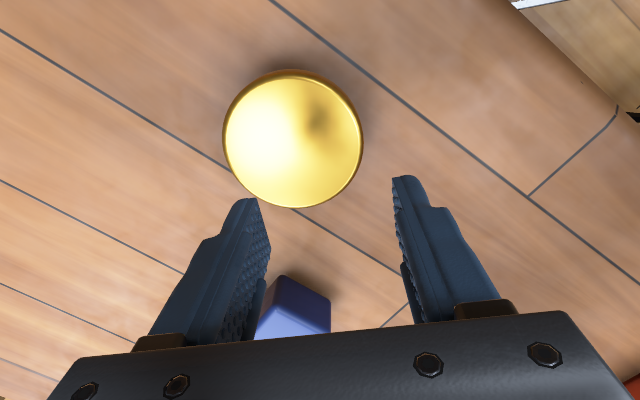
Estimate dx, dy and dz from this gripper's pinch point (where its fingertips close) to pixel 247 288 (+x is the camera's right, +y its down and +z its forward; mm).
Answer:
(-29, 24, -31)

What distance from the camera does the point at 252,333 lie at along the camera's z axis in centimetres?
11.4

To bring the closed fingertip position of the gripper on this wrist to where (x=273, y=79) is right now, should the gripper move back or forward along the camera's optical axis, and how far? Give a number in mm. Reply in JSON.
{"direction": "forward", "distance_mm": 51}

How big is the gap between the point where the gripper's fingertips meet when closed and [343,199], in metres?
0.135

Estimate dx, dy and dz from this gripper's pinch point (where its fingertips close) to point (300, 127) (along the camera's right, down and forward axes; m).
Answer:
(-0.016, -0.052, 0.064)

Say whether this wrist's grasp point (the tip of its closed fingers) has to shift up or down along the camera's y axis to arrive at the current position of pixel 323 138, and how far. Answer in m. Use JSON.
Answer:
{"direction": "up", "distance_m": 0.045}

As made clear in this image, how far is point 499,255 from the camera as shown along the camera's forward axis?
0.307 m

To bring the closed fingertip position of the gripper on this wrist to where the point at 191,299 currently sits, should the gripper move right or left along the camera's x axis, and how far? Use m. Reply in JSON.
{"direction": "left", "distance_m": 0.039}

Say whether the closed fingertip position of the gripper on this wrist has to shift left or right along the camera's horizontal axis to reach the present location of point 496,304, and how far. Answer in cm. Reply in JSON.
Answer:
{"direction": "right", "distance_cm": 3.4}

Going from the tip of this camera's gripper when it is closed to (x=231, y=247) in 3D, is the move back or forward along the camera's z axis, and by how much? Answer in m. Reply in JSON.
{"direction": "back", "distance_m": 0.036}

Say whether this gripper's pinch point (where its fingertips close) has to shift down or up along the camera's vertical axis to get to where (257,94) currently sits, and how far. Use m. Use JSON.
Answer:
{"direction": "up", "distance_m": 0.070}

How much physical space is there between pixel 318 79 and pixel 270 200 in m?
0.087

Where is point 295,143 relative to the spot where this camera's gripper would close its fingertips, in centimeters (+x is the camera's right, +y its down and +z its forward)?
(-1.9, -4.2, 6.9)

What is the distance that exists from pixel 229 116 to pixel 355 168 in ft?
0.281

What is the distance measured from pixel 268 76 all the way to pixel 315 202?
87mm

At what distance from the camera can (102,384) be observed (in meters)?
0.064

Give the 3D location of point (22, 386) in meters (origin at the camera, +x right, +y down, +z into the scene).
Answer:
(-0.357, 0.224, 0.420)

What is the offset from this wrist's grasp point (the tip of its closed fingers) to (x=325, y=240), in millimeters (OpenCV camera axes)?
(1, 29, 153)

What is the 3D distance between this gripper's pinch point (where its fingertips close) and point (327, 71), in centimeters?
12.9

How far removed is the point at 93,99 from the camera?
0.839 ft
